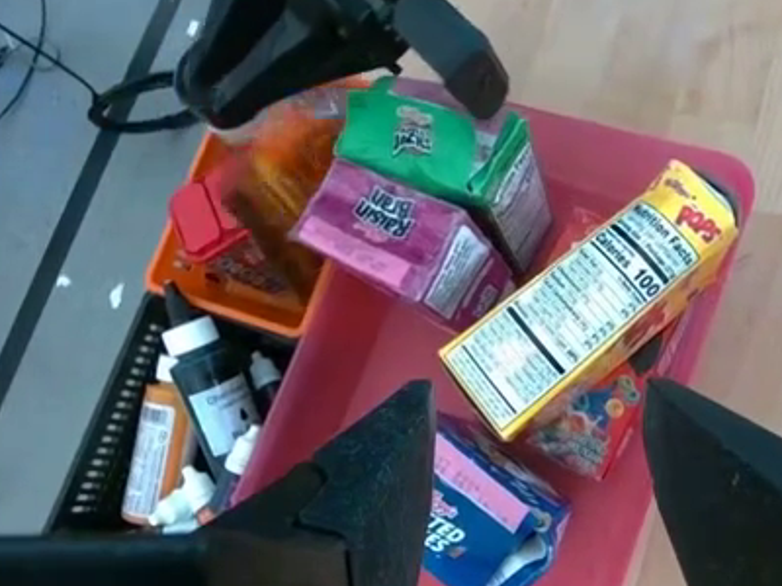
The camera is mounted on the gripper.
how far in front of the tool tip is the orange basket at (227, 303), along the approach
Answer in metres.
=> 0.244 meters
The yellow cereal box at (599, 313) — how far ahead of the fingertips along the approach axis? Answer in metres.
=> 0.120 meters
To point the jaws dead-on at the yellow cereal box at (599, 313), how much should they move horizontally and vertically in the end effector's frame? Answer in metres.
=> right: 0.035 meters, down: 0.033 meters
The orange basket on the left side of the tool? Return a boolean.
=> true
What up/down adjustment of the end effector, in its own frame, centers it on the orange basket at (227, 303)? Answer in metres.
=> down: 0.077 meters
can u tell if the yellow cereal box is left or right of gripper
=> right
